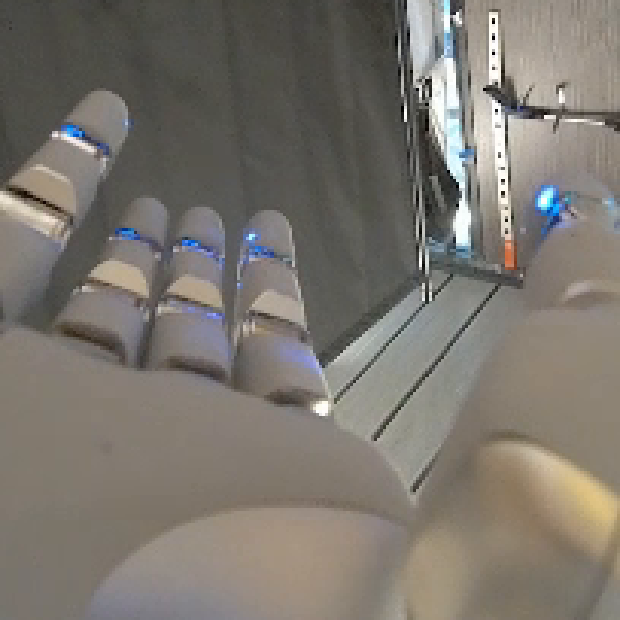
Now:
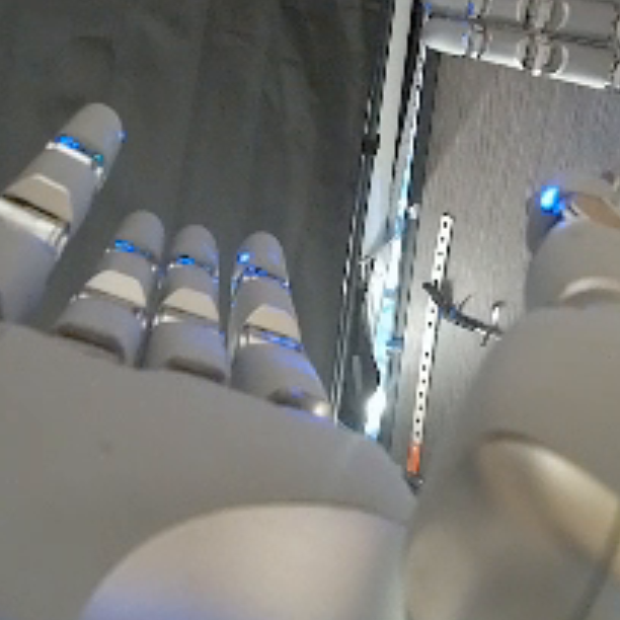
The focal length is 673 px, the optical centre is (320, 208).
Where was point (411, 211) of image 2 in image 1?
[456, 20]
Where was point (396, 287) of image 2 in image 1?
[457, 103]
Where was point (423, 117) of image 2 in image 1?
out of view
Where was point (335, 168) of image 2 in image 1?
out of view
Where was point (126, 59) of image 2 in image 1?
out of view
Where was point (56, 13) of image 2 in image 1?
out of view
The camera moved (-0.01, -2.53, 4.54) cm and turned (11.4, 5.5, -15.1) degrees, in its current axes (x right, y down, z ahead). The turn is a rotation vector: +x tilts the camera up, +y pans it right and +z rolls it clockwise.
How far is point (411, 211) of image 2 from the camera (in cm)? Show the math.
In image 1: (456, 20)
Lens distortion: small, but non-square pixels can throw off triangulation
Estimated depth ≈ 197.6 cm
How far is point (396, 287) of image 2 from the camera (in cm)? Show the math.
In image 1: (457, 103)
Lens distortion: small, but non-square pixels can throw off triangulation
Estimated depth ≈ 206.3 cm
